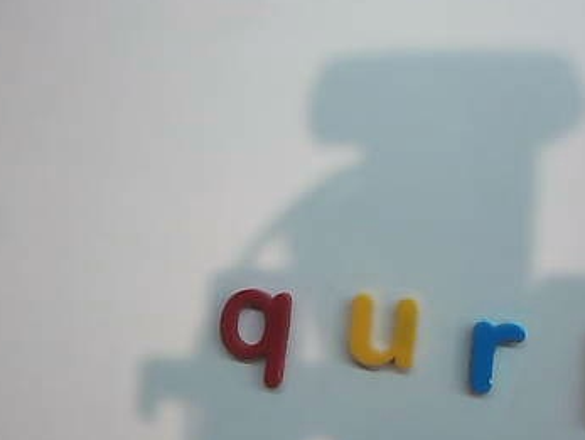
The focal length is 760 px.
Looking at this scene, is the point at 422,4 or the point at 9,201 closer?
the point at 422,4

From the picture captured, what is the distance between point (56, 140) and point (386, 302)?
12.9 centimetres

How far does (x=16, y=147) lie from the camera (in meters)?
0.280

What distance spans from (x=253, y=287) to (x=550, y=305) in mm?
99

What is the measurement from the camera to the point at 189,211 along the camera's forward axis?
0.879 ft

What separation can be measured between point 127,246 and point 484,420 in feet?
0.445

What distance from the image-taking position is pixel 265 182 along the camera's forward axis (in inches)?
10.40

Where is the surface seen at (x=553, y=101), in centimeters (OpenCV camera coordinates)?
(8.5, -3.8, 24.9)

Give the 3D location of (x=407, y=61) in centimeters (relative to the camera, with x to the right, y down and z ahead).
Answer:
(3.8, -5.3, 25.8)

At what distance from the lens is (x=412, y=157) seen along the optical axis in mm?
256

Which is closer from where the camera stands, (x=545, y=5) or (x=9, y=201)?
(x=545, y=5)

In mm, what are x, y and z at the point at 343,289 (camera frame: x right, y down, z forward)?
(17, 23, 257)

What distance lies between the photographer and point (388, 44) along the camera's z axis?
0.259 m

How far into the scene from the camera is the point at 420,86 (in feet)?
0.842

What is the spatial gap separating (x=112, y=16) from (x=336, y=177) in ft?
0.319

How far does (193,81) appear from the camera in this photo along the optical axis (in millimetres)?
270

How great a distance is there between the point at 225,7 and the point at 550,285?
14.4cm

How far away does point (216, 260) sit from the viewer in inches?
10.45

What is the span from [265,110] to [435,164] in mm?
61

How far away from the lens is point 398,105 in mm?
258
